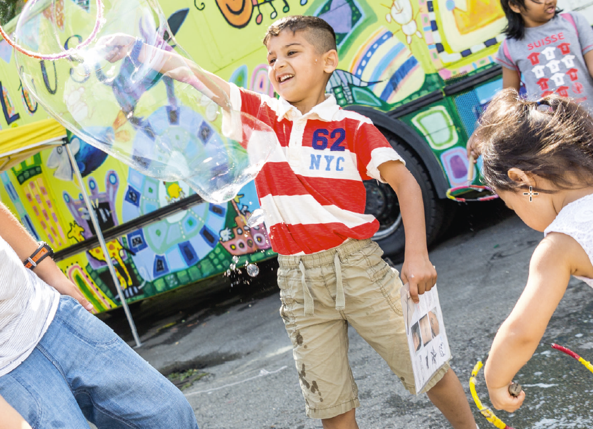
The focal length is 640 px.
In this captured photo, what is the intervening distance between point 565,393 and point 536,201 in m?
1.27

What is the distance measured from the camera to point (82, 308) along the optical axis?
200 centimetres

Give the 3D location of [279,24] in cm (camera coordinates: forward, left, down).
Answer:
(255, 7, -75)

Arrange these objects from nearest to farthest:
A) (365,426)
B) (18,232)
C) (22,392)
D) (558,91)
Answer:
(22,392) → (18,232) → (365,426) → (558,91)

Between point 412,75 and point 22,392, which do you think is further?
point 412,75

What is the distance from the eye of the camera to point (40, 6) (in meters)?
2.11

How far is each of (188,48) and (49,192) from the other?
2649 millimetres

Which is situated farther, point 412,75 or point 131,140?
point 412,75

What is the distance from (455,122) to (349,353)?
2.09 meters

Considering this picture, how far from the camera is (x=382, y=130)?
214 inches

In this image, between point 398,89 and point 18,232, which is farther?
point 398,89

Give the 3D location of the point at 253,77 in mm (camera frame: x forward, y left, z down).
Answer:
(5594, 375, -1190)

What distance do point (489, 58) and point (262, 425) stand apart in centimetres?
307

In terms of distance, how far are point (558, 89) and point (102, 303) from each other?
5544 mm

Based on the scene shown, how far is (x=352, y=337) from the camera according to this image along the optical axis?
14.3 ft

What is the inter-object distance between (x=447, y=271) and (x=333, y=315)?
2881 mm

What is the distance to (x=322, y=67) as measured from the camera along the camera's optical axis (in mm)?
2510

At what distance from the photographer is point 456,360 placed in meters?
3.36

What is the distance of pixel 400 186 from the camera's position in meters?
2.30

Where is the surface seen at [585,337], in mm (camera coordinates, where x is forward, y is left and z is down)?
(3108, -1365, 580)

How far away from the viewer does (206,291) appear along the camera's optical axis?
8.37 metres

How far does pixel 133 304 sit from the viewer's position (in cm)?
955

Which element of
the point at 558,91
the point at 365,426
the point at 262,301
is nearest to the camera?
the point at 365,426
